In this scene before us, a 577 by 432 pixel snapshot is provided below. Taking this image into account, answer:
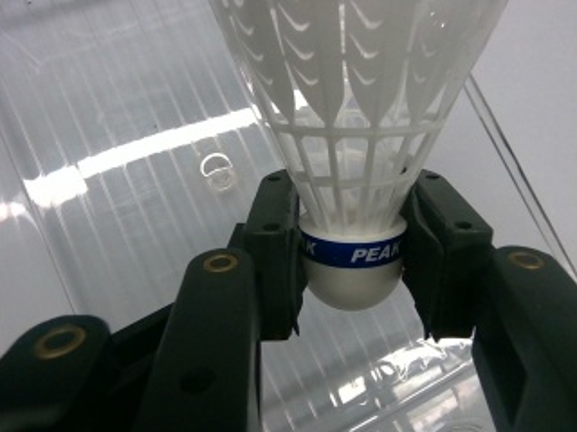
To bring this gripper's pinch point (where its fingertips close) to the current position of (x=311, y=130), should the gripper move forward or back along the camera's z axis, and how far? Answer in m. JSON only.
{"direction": "back", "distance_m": 0.042}

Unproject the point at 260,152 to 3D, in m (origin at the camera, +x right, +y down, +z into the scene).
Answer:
(-0.013, -0.030, 0.184)

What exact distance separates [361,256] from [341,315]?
0.10 meters

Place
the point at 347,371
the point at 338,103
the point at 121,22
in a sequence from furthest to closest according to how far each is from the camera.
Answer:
the point at 121,22 → the point at 347,371 → the point at 338,103

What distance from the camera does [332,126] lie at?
63mm

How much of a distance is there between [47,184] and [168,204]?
51mm

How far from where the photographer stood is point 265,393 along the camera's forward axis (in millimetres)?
168

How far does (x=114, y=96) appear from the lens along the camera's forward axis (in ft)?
0.61

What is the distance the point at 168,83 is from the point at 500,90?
168 mm

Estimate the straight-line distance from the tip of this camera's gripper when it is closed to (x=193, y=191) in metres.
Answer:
0.09

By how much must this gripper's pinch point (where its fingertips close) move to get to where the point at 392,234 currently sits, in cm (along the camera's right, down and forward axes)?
(0.8, 0.9, -2.5)

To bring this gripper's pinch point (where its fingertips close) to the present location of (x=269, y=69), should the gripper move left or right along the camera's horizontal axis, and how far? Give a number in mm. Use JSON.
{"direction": "left", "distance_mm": 17}

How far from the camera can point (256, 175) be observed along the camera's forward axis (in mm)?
182

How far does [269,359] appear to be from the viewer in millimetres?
169

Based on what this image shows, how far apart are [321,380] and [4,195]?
0.16 meters

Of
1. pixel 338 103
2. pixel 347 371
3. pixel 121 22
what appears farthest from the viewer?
pixel 121 22

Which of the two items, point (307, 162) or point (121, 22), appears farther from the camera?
point (121, 22)

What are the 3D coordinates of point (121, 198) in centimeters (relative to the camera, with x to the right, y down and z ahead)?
(-7.2, -0.8, 17.8)

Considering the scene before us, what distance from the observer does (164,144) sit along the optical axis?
0.18m

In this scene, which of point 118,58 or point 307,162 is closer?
point 307,162

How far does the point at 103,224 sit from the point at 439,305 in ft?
0.49

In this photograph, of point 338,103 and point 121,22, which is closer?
point 338,103

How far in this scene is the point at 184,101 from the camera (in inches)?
7.33

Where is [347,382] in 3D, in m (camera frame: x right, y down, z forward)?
(0.026, 0.073, 0.170)

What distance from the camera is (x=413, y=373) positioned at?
6.79 inches

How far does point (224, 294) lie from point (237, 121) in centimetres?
13.3

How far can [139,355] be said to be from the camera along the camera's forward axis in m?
0.07
